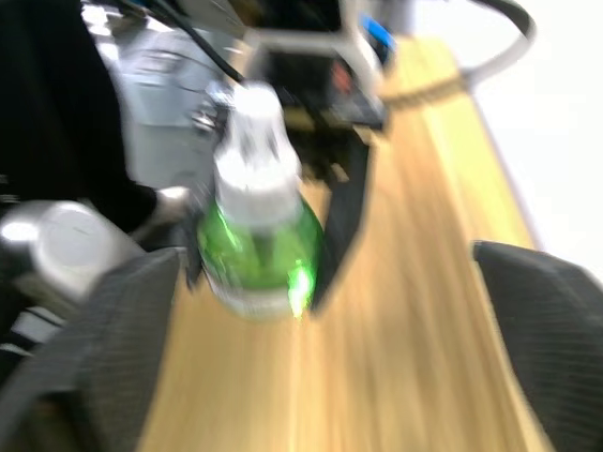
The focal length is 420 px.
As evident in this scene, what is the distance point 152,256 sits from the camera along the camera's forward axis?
3.58 inches

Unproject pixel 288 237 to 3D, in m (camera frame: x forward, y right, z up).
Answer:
(0.140, -0.004, -0.004)

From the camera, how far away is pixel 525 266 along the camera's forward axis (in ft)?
0.272

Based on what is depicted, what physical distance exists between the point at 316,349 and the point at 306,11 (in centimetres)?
22.3

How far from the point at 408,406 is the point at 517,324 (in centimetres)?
21.7

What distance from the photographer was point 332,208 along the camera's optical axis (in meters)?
0.175

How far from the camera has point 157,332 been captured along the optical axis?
0.081 meters

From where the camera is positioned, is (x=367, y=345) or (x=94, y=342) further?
(x=367, y=345)

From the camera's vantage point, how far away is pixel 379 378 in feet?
0.942

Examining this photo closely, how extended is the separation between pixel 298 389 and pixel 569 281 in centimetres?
23.7

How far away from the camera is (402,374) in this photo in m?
0.289

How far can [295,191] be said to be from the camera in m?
0.130

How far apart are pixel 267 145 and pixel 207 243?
0.151 feet

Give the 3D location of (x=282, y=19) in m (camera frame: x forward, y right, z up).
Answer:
(0.163, -0.008, 0.082)

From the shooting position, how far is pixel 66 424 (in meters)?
0.061

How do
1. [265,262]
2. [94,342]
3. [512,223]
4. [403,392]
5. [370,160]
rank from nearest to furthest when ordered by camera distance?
1. [94,342]
2. [265,262]
3. [370,160]
4. [403,392]
5. [512,223]

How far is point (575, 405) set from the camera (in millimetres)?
68

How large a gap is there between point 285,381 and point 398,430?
79mm

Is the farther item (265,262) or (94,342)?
(265,262)

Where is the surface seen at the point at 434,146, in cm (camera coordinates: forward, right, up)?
(43.8, 14.0, 8.4)

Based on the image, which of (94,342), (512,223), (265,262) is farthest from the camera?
(512,223)

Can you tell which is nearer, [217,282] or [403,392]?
[217,282]

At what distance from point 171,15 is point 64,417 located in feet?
0.948
